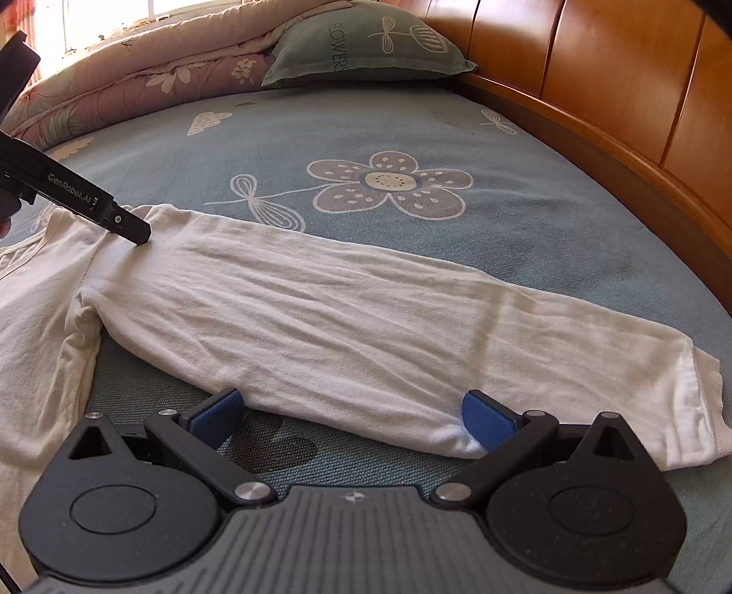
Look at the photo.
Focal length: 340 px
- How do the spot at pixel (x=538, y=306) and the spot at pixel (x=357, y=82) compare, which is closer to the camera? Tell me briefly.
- Going with the spot at pixel (x=538, y=306).
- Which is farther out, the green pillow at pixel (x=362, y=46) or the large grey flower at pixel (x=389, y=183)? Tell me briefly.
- My answer is the green pillow.
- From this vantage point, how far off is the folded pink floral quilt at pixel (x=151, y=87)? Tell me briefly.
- 560 mm from the camera.
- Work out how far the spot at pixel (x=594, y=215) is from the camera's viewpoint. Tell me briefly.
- 276 mm from the camera.
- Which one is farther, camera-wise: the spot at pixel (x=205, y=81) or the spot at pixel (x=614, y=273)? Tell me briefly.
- The spot at pixel (x=205, y=81) is farther.
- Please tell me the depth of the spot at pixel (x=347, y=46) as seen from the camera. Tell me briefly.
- About 518 mm.
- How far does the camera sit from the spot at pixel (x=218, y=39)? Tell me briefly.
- The depth is 553 mm.
